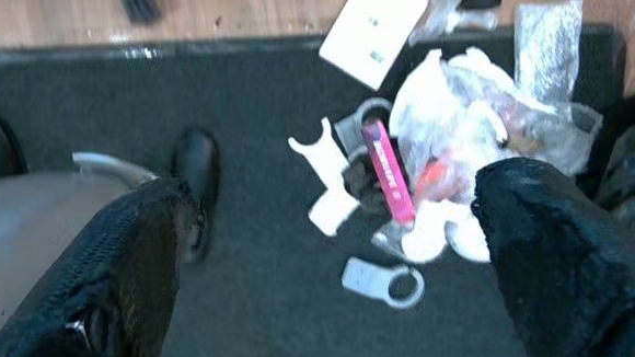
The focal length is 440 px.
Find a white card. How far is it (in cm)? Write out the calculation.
Position in the image: (364, 43)
Edge pixels: (344, 7), (404, 43)
Apparent span = sqrt((404 - 344)^2 + (43 - 7)^2) = 70 px
Physical span: about 10.0 cm
Depth = focal length * physical span / apparent span = 440 * 10.0 / 70 = 62.9 cm
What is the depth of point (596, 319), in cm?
6.2
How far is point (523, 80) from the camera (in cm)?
63.1
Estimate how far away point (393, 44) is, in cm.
63.3
